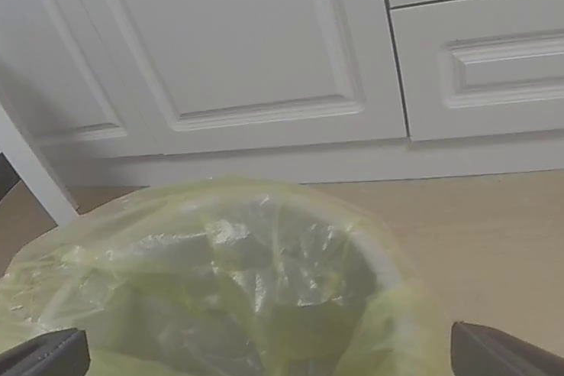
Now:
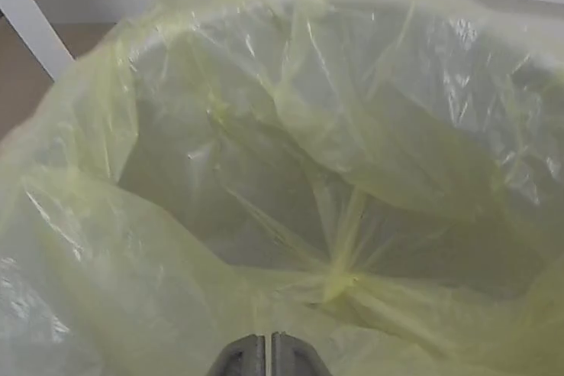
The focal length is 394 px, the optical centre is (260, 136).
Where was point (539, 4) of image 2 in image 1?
[461, 139]
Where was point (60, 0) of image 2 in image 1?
[74, 169]
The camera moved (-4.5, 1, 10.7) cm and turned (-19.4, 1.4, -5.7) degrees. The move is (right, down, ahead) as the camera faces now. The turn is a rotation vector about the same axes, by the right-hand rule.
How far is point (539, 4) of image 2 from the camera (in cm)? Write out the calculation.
Same point in image 1: (461, 139)
Lens distortion: too large to triangulate
Depth by eye ≈ 36.2 cm
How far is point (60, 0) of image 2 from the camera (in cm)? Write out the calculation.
Same point in image 1: (74, 169)
Lens distortion: too large to triangulate
Depth by eye ≈ 64.7 cm
